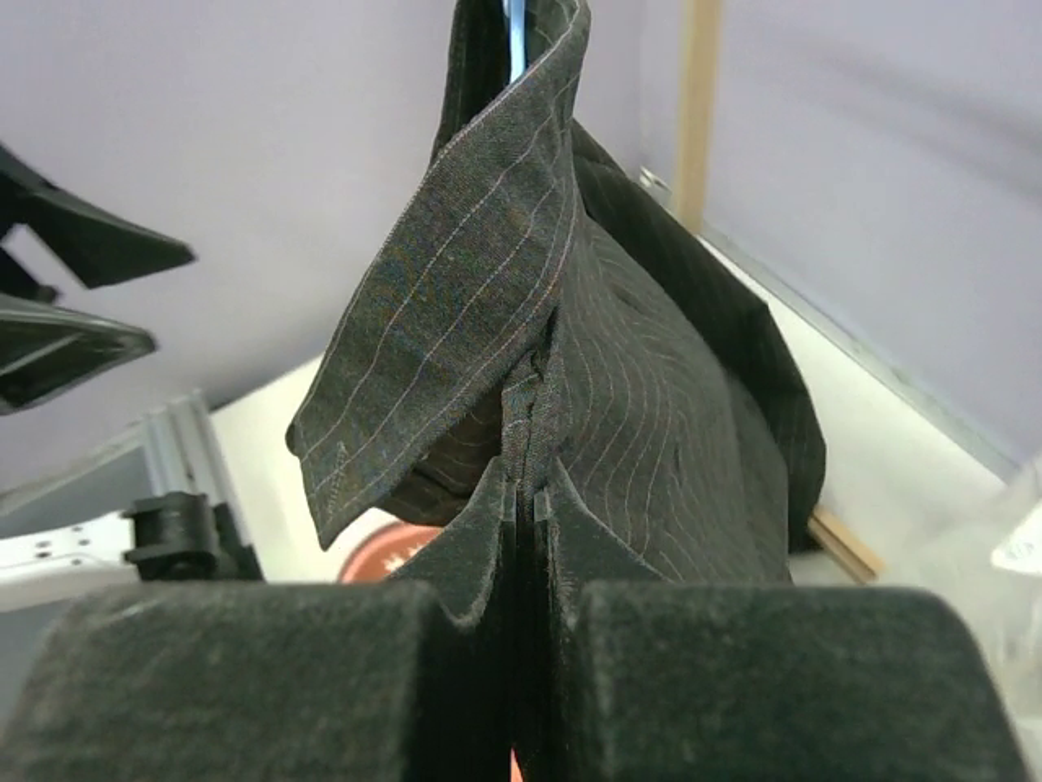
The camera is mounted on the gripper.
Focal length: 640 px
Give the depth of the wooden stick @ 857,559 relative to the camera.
approx. 59.1cm
